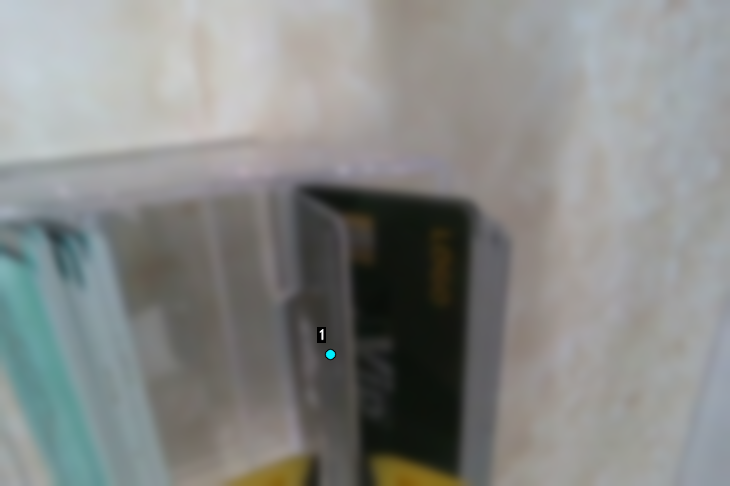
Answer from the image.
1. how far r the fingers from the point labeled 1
3 cm
